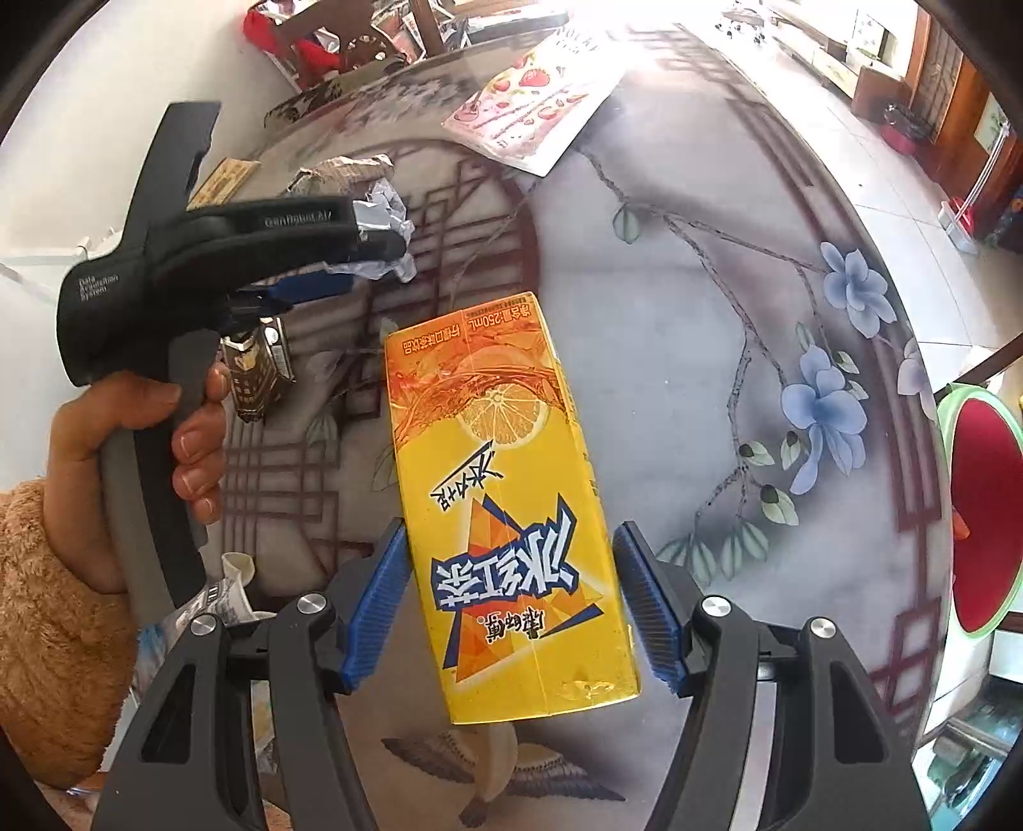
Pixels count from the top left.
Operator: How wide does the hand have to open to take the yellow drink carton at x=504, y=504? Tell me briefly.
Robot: To fit around the yellow drink carton at x=504, y=504, the fingers should spread 5.6 centimeters.
